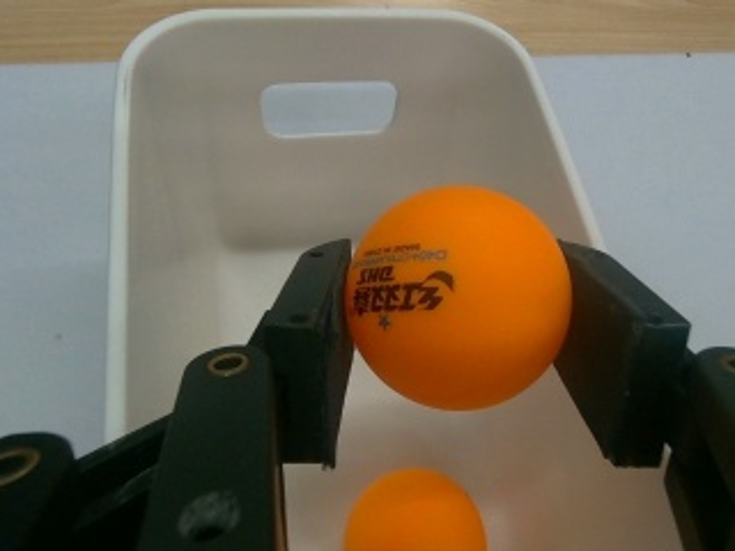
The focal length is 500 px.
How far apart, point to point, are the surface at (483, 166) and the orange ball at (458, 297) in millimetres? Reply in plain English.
That's roughly 88 millimetres.
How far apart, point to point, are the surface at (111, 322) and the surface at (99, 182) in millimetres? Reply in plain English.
That's roughly 151 millimetres.
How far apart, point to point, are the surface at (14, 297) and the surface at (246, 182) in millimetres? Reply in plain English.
That's roughly 97 millimetres.
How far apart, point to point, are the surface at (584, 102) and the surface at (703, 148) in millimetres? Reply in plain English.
That's roughly 68 millimetres.
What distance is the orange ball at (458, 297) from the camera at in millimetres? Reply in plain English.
78 millimetres, roughly.
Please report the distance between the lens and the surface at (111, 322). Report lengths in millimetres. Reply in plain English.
Approximately 84 millimetres.
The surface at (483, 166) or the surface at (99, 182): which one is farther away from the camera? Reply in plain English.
The surface at (99, 182) is further.
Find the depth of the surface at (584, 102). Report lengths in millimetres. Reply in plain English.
260 millimetres from the camera.
